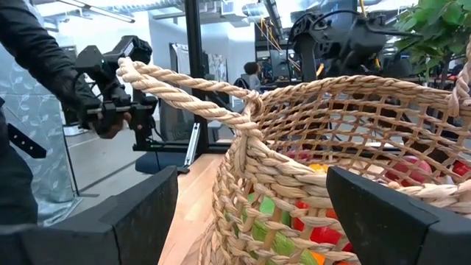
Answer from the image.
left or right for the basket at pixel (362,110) right
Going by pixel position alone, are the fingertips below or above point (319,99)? below
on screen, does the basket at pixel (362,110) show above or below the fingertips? above
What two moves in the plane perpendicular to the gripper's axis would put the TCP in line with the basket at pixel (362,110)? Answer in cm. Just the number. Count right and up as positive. (19.2, -4.0)
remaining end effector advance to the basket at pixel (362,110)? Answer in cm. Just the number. 26.8
